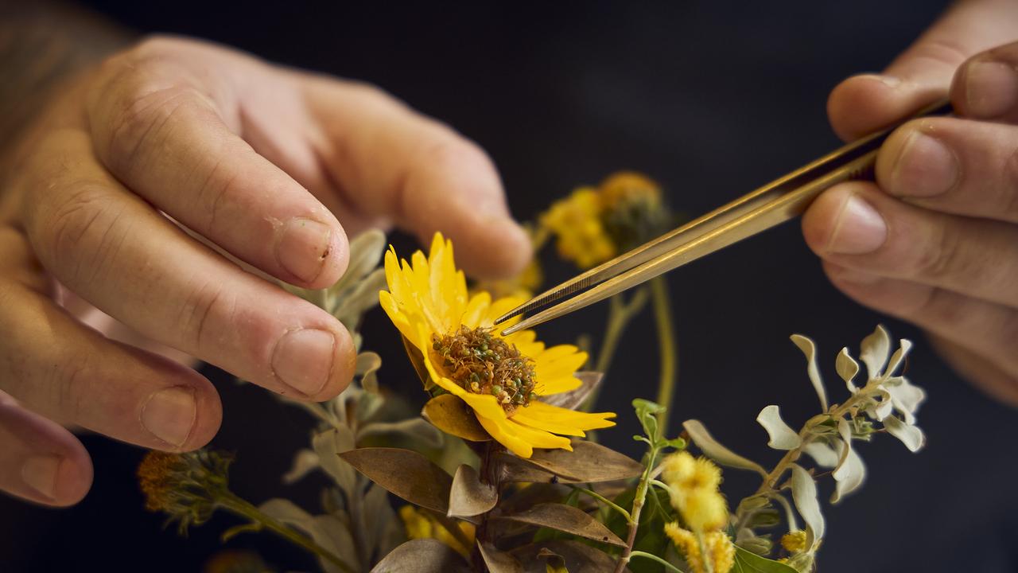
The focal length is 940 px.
Query: Work out whether the dried flower head @ (484, 354) or the metal tweezers @ (712, 229) is the more distant one.
Result: The metal tweezers
Query: Measure the spot at (231, 346) to the dried brown leaf @ (574, 464), straight line. Report lengths in m.
Result: 0.070m
Query: How much distance separates the camera from the flower center? Report lengths in m.
Result: 0.166m
Query: What's the distance between the metal tweezers @ (712, 229) and the dried flower head @ (484, 354)? Report lengths in m.
Result: 0.067m
